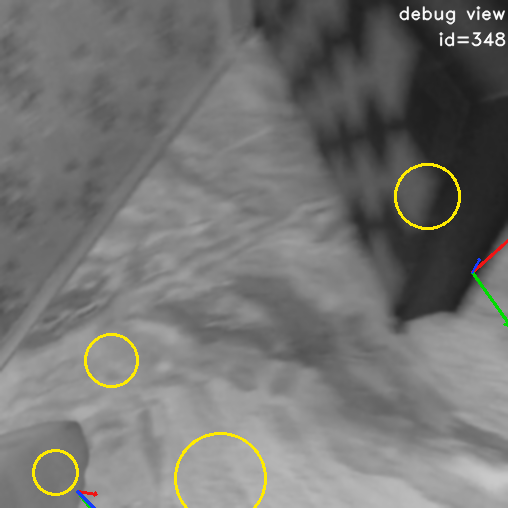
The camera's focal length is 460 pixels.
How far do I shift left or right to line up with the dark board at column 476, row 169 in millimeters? right: 68 mm
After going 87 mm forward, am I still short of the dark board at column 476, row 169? yes
